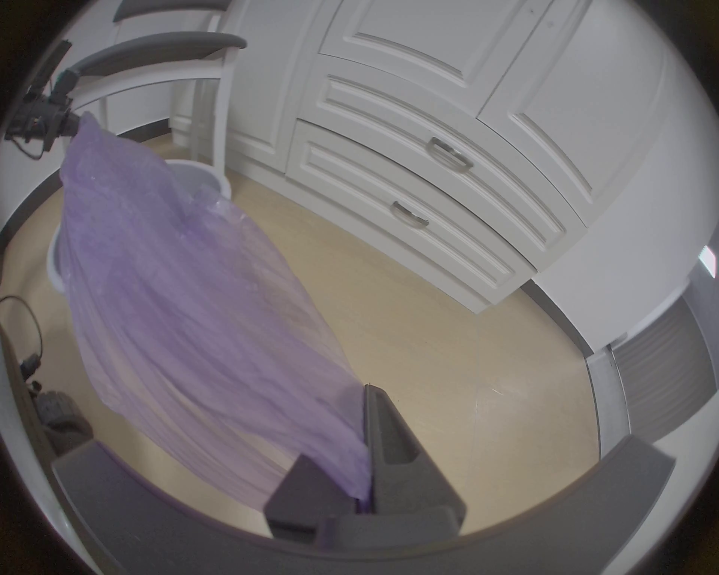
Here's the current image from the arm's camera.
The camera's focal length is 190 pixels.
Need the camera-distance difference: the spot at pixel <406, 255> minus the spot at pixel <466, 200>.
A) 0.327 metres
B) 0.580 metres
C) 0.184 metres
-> C) 0.184 metres
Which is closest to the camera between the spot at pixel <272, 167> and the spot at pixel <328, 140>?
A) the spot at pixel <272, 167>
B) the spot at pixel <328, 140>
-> B) the spot at pixel <328, 140>
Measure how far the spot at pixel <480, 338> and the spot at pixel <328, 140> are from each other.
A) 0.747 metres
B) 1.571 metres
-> A) 0.747 metres
